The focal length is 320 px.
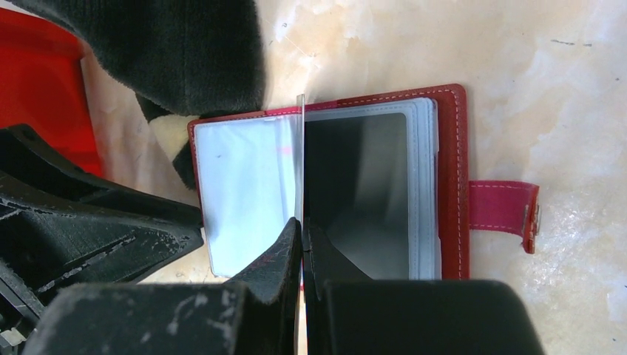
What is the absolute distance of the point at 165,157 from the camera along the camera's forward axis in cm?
23.3

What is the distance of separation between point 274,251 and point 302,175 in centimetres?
6.7

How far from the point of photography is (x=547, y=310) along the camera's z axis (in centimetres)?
12.9

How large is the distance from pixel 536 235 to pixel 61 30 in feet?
1.16

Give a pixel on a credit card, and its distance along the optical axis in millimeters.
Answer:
(300, 163), 165 millimeters

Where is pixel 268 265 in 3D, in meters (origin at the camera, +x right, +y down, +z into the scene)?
(-0.012, 0.024, 0.089)

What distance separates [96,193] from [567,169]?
24.0cm

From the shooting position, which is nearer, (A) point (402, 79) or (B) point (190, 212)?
(A) point (402, 79)

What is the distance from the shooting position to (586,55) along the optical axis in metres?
0.12

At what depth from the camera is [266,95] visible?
18.3cm

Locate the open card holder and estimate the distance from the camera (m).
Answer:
[444,185], 0.136 m

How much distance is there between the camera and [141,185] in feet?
0.82

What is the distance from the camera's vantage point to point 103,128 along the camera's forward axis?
0.27m

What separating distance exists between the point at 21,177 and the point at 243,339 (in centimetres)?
21.4

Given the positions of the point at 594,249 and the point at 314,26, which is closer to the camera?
the point at 594,249

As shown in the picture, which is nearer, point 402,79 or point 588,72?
point 588,72

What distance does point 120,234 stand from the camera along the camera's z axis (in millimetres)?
170

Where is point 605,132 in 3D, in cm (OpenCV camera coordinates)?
(10.6, -1.7, 11.5)

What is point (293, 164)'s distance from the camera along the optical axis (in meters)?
0.17
